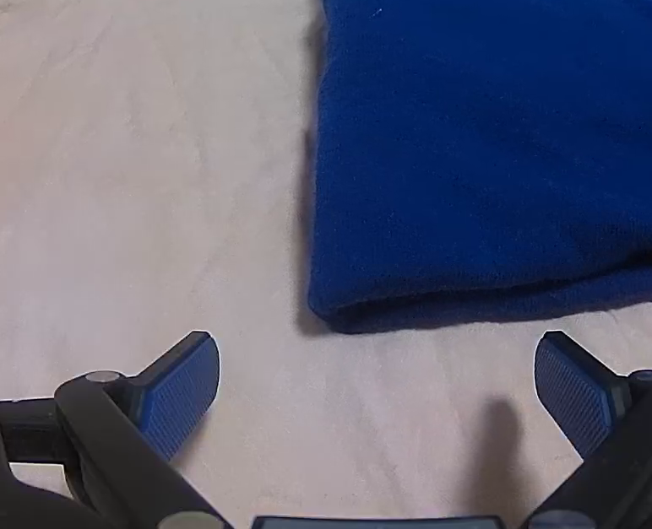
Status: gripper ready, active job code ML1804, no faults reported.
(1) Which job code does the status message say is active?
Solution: The active job code is ML1804.
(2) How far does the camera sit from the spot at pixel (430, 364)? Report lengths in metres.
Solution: approx. 0.187 m
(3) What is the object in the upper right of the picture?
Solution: It is a folded piece of blue fabric, perhaps a towel or garment.
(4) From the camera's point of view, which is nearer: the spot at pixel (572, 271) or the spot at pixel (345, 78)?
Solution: the spot at pixel (572, 271)
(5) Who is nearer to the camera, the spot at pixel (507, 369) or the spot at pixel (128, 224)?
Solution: the spot at pixel (507, 369)
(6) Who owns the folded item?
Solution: The photo can't tell me that.
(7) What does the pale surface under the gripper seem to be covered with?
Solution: It seems to be covered with a light-coloured, slightly wrinkled cloth.
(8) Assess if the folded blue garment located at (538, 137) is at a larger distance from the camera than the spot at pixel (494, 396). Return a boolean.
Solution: true
